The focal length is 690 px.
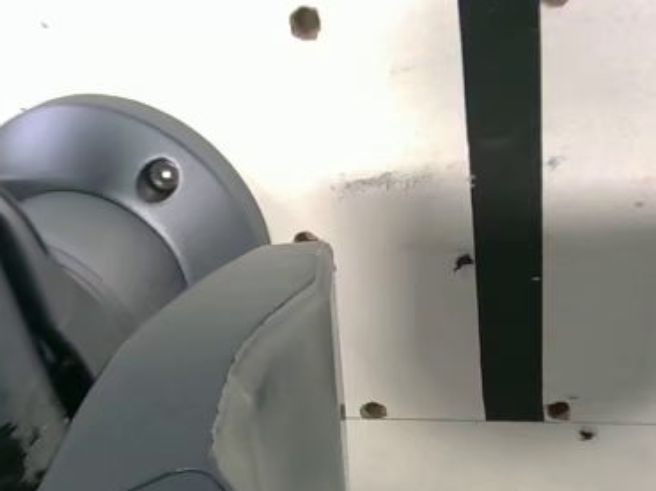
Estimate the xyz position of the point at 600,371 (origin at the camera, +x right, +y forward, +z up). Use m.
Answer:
(0.089, 0.223, -0.041)

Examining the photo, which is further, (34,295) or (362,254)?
(362,254)

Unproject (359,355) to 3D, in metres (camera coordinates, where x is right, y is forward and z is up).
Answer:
(0.011, 0.239, -0.038)

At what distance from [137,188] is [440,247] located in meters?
0.092

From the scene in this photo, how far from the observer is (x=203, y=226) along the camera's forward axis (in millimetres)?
208

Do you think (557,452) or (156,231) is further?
(557,452)

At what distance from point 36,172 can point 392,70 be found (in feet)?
0.347

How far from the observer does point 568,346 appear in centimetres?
22.1

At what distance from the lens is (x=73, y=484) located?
7.4 cm

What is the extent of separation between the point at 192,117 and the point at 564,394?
150mm

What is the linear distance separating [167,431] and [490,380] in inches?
6.78

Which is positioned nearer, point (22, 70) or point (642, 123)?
point (642, 123)

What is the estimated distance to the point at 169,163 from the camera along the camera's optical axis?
0.204 meters

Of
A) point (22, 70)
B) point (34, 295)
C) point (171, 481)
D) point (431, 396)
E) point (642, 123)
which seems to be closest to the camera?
point (171, 481)

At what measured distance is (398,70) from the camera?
0.192m

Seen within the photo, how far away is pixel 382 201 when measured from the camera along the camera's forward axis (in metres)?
0.210

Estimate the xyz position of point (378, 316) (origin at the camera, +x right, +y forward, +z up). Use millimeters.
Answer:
(17, 230, -24)

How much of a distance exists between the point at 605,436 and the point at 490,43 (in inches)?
5.49

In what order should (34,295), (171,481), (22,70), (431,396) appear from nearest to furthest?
(171,481) → (34,295) → (22,70) → (431,396)

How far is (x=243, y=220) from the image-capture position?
0.213 metres

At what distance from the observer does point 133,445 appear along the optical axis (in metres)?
0.078

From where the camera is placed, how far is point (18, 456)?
14.0 centimetres

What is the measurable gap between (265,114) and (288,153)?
13mm
